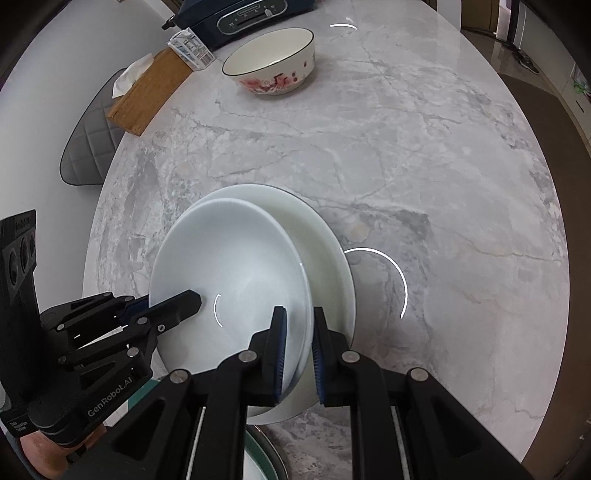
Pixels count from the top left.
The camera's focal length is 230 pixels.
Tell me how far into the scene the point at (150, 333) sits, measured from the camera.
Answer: Roughly 0.107 metres.
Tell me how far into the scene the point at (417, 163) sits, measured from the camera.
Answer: Roughly 0.158 metres.
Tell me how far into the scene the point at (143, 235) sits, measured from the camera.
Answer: Roughly 0.255 metres.
